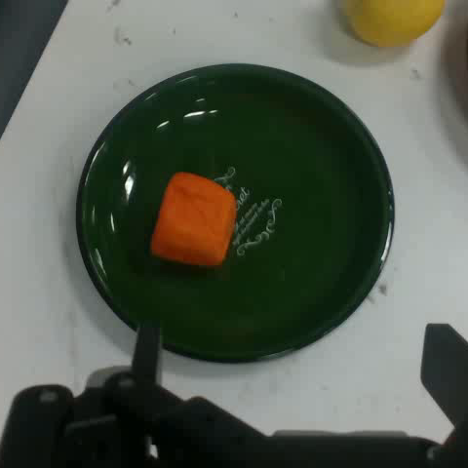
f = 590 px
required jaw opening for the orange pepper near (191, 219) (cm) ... 5.3
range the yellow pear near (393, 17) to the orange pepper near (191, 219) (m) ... 0.212
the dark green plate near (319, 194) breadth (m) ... 0.220
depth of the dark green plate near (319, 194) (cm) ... 43.3
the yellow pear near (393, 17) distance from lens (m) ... 0.430
